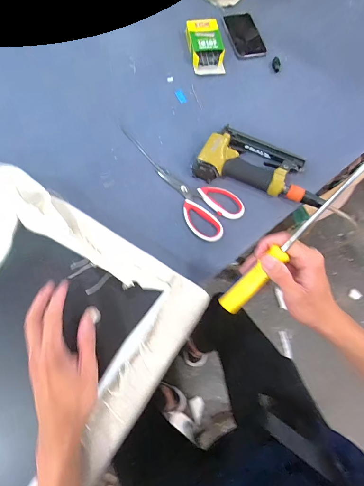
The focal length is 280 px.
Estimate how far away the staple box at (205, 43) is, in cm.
69.4
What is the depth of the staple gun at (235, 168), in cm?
56.0
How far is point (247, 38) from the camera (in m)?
0.733
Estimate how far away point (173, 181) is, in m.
0.549
